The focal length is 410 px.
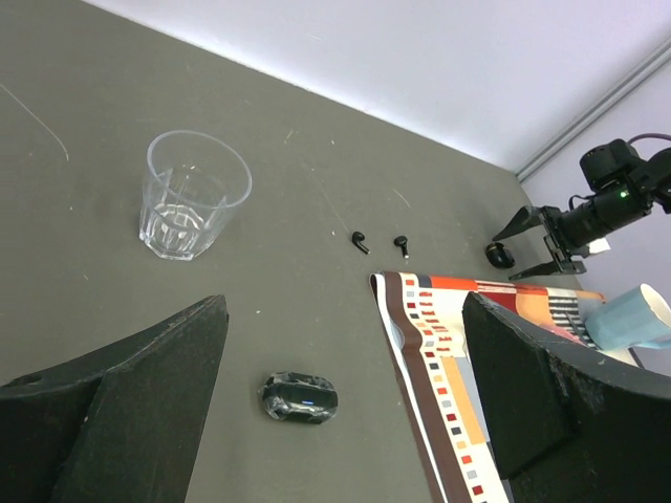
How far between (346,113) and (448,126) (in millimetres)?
265

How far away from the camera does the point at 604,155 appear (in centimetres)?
58.9

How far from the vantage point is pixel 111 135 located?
411mm

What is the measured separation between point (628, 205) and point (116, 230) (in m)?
0.619

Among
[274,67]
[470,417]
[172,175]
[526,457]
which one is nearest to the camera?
[526,457]

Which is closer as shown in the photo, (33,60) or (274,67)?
(33,60)

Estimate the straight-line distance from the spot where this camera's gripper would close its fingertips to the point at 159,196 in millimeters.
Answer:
220

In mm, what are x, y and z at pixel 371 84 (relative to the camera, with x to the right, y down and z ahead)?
(55, -301, 733)

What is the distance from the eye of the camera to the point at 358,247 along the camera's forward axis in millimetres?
514

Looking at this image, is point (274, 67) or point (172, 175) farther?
point (274, 67)

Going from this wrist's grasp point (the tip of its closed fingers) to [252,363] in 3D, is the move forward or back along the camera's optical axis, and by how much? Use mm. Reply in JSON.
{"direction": "forward", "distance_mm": 204}

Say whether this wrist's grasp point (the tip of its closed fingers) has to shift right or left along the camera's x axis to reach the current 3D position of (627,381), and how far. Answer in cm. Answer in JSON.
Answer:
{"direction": "right", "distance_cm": 5.1}

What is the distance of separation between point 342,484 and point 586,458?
1.008 feet

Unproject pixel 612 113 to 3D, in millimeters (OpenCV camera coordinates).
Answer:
(585, -298, 871)

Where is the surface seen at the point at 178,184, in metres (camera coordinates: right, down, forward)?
(-0.146, -0.060, 0.367)

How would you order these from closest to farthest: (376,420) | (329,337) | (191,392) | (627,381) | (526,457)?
(627,381), (526,457), (191,392), (376,420), (329,337)

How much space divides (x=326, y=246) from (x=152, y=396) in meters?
0.394

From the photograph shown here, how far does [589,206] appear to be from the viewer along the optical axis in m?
0.589

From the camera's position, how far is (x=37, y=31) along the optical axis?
1.437 ft

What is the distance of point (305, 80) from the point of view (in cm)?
68.9

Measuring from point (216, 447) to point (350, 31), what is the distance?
2.006 ft

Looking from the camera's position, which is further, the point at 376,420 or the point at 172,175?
the point at 376,420

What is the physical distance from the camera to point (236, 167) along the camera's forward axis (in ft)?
1.176

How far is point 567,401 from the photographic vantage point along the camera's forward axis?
79 mm

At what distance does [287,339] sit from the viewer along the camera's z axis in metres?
0.386

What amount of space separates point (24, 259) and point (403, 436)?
0.354 metres

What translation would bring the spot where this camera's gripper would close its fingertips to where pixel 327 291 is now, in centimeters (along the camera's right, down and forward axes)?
(-1.5, 2.4, 29.7)
